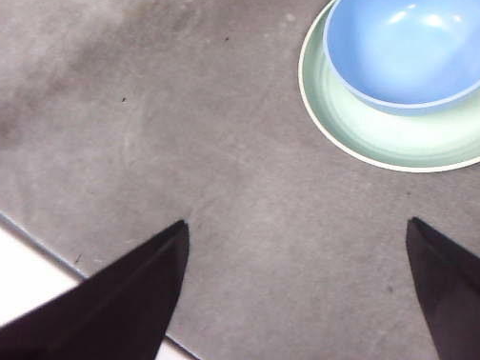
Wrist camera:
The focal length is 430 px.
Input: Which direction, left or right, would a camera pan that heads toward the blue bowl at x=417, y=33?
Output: right
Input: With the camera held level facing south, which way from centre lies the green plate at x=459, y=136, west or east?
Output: west
